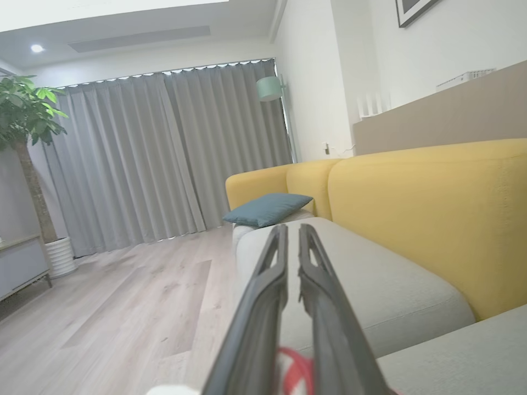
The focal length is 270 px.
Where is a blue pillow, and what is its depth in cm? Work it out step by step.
Pixel: (265, 210)
Opposite edges: (236, 223), (304, 195)
Apparent size = √((304 - 236)² + (223 - 195)²) = 74 px
Actual size ≈ 50.0 cm
Depth = focal length × actual size / apparent size = 270 × 50.0 / 74 = 182.4 cm
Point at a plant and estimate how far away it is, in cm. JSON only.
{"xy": [9, 111], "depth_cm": 224.8}
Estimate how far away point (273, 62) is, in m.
3.575
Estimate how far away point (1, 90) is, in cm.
225.4
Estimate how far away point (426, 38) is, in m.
1.375
